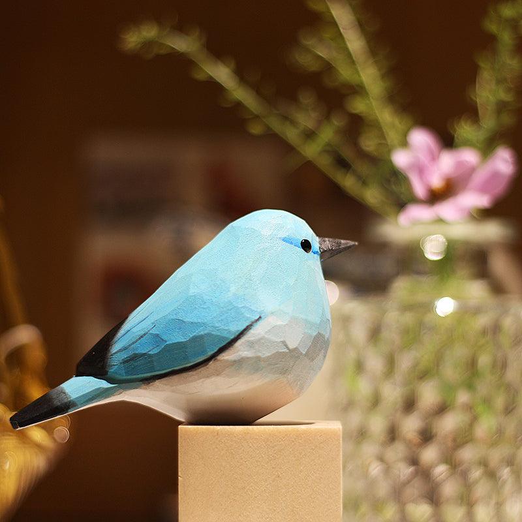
Operator: Quick one: is the blue bird figurine located at (x=216, y=330) under 9 centimetres wide?
Robot: Yes.
Operator: The thin green branch located at (x=258, y=110) length in cm?
Robot: Maybe 12.1 centimetres.
Operator: How far is the thin green branch located at (x=258, y=110) located from the blue bird figurine located at (x=216, y=330) in cm?
Robot: Approximately 14.0 centimetres.
